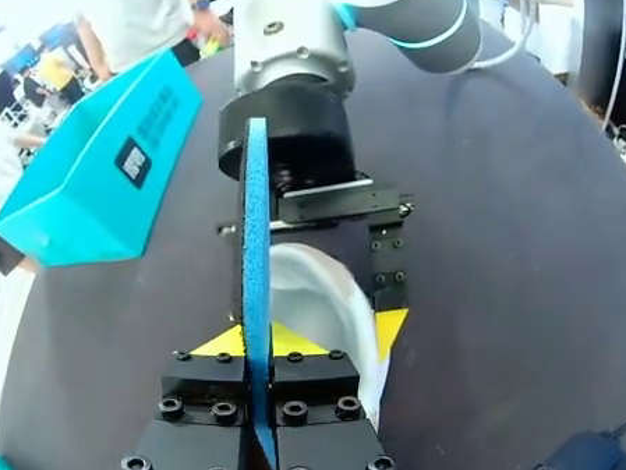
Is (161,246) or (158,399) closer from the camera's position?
(158,399)

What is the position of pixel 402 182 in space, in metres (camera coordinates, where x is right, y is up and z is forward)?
(0.092, 0.052, 0.287)

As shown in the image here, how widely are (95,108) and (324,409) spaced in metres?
0.727

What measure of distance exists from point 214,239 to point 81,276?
0.244 m

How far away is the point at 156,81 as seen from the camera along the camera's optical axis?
0.378 meters

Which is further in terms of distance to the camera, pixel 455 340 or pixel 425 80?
pixel 425 80

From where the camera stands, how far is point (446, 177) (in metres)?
0.275

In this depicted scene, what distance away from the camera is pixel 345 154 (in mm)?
147

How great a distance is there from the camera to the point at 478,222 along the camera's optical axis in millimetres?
240

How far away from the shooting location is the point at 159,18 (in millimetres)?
684

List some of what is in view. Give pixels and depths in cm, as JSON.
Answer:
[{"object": "thin bright blue insole", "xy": [255, 216], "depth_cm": 9.0}]

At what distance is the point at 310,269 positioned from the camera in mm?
150

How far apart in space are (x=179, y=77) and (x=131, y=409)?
1.724 ft

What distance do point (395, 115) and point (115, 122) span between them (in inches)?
14.17

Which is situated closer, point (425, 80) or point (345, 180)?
point (345, 180)

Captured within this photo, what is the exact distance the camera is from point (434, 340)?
20.2cm

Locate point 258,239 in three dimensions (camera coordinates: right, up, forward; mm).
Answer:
(-16, -1, 88)

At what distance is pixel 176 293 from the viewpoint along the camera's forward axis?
0.934ft
